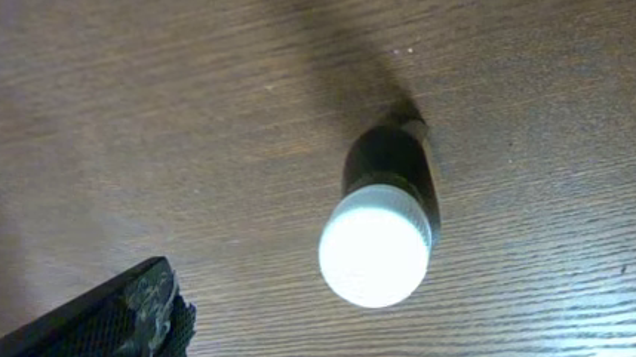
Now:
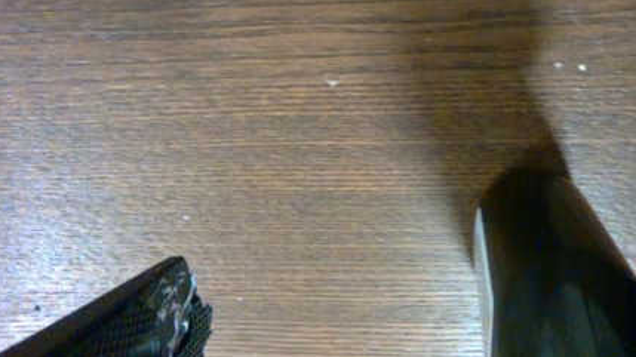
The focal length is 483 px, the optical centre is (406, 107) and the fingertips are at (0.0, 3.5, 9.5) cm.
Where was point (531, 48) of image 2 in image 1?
[378, 44]
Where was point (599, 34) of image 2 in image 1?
[415, 29]
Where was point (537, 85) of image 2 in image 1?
[387, 65]
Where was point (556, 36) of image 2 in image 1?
[391, 35]
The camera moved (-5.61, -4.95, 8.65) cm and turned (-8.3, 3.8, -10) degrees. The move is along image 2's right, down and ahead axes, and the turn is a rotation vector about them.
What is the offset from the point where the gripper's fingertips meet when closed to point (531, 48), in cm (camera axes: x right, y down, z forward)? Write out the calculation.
Match in image 1: (378, 44)
Lens distortion: small
Without the rotation = (378, 44) rotated by (8.3, -3.8, 10) degrees = (362, -36)
Parallax in x = 362 - 531 = -169 px
Pixels from centre = 362 - 406 = -44 px
Depth = (focal length * move right - pixels from centre * move ahead) / parallax = (483 * (-5.61) - (-44) * 8.65) / (-169) = (-2709.63 - (-380.6)) / (-169) = -2329.03 / (-169) = 13.8 cm
Right of the camera = (x - centre x) * depth / focal length = (531 - 406) * 13.8 / 483 = 3.6 cm
Down from the camera = (y - centre y) * depth / focal length = (48 - 107) * 13.8 / 483 = -1.7 cm
From the fingertips = (right, down, depth) - fingertips = (3.6, -1.7, 13.8) - (0.0, 3.5, 9.5) = (3.6, -5.2, 4.3) cm
Between the fingers? no
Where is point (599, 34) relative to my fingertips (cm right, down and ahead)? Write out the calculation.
Match in image 1: (415, 29)
Lens distortion: small
Without the rotation = (415, 29) rotated by (8.3, -3.8, 10) degrees = (403, -45)
Parallax in x = 403 - 599 = -196 px
Pixels from centre = 403 - 406 = -3 px
Depth = (focal length * move right - pixels from centre * move ahead) / parallax = (483 * (-5.61) - (-3) * 8.65) / (-196) = (-2709.63 - (-25.95)) / (-196) = -2683.68 / (-196) = 13.7 cm
Right of the camera = (x - centre x) * depth / focal length = (599 - 406) * 13.7 / 483 = 5.5 cm
Down from the camera = (y - centre y) * depth / focal length = (34 - 107) * 13.7 / 483 = -2.1 cm
From the fingertips = (right, down, depth) - fingertips = (5.5, -2.1, 13.7) - (0.0, 3.5, 9.5) = (5.5, -5.6, 4.2) cm
Between the fingers? no
